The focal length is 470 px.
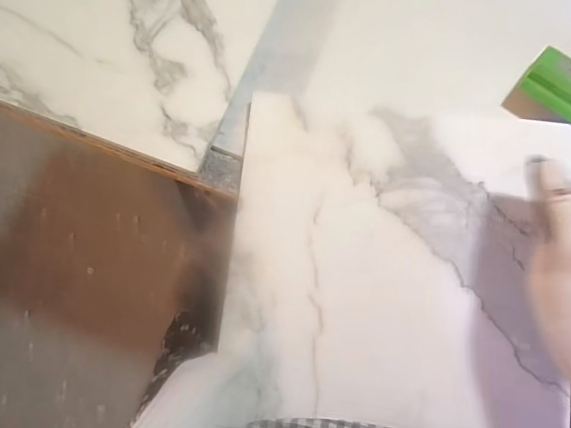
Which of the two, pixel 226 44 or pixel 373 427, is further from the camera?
pixel 226 44

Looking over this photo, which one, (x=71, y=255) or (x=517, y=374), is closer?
(x=517, y=374)

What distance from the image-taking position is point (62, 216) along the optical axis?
3.900ft

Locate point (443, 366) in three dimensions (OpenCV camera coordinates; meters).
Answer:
(0.137, 0.133, 0.422)

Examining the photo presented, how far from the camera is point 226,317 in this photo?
1.358 feet

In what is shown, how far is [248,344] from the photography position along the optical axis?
16.16 inches

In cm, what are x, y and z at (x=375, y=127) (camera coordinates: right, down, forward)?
(8.5, -8.2, 44.7)

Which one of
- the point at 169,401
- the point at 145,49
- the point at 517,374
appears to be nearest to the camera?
the point at 169,401

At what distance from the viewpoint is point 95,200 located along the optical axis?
3.937 feet

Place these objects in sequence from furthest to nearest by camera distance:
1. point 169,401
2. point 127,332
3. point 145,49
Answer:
point 127,332, point 145,49, point 169,401

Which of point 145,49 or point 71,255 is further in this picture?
point 71,255

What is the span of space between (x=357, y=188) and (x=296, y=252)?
82mm

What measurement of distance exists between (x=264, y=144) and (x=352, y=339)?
0.193m

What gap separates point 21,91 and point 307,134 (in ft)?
0.913

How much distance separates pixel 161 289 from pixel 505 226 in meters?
0.921

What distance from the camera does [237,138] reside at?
455 mm

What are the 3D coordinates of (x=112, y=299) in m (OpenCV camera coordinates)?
(-0.422, 0.206, 1.144)

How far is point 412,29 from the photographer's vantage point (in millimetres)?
484

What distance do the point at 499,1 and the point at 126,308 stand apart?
3.275ft

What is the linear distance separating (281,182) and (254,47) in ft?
0.493

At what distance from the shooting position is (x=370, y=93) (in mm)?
456

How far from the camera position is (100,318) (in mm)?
1124

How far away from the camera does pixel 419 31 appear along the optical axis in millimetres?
485
